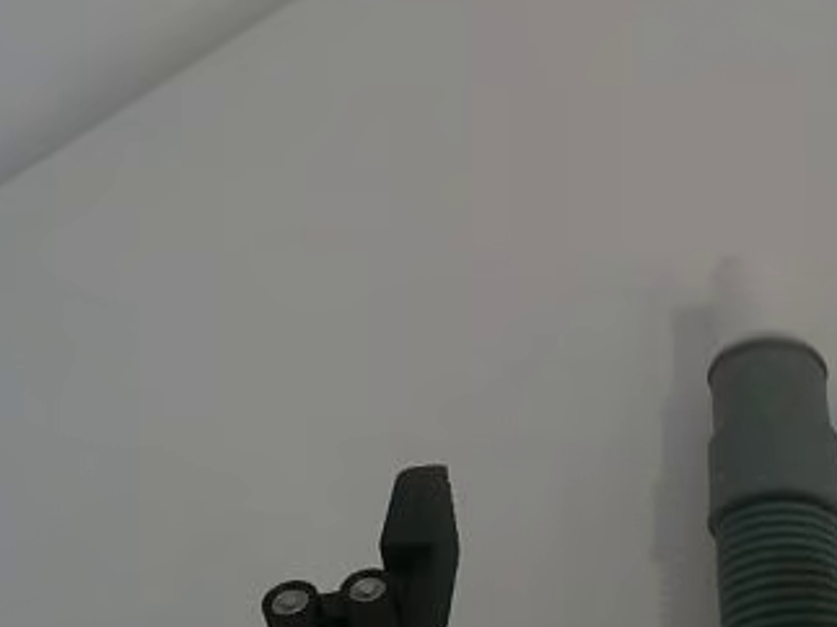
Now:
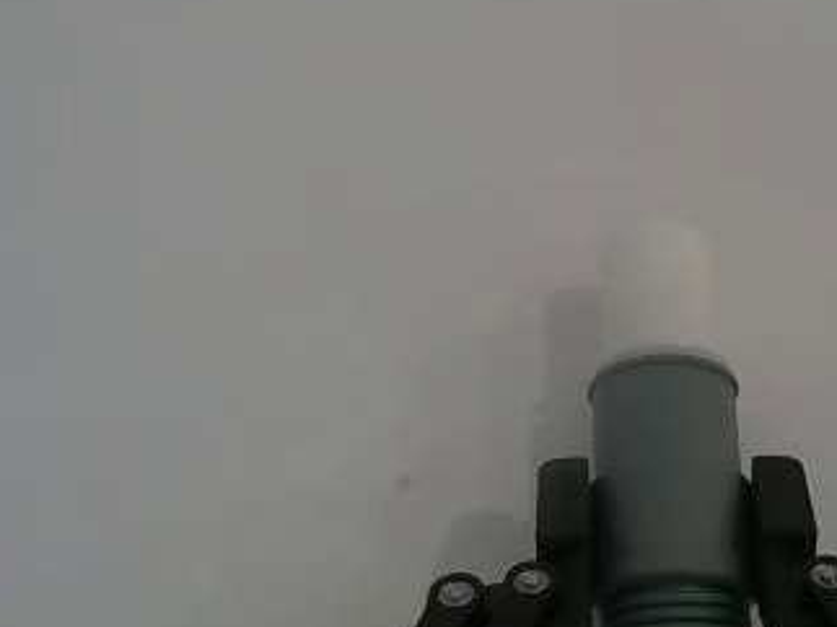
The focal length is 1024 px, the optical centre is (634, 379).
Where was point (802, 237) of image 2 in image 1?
out of view
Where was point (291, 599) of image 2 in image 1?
hidden
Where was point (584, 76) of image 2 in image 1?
[676, 155]
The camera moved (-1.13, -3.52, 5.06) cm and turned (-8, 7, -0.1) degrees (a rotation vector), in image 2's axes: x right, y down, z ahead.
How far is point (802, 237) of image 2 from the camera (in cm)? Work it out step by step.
Same point in image 1: out of view, so can't triangulate
Estimated depth ≈ 19.9 cm
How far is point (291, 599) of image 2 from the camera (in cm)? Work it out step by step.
Same point in image 1: hidden, so can't triangulate
Estimated depth ≈ 17.1 cm
